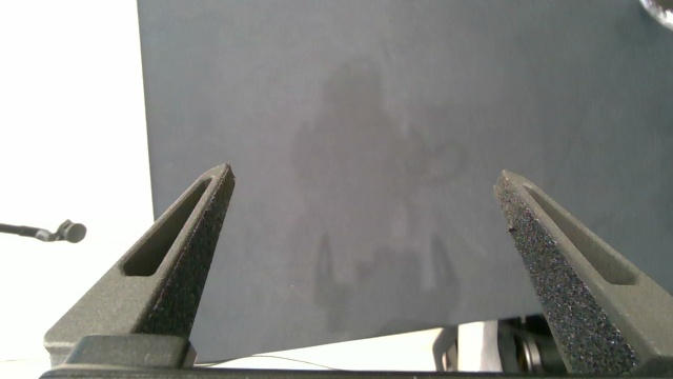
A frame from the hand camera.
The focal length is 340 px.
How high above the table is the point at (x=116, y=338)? 28.2cm
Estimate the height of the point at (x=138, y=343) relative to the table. 28.2cm
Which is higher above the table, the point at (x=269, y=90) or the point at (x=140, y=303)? the point at (x=140, y=303)
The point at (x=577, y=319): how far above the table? 24.8cm
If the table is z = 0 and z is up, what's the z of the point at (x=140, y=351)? 28.3cm
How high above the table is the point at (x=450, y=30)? 0.0cm
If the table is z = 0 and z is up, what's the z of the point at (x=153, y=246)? 26.1cm
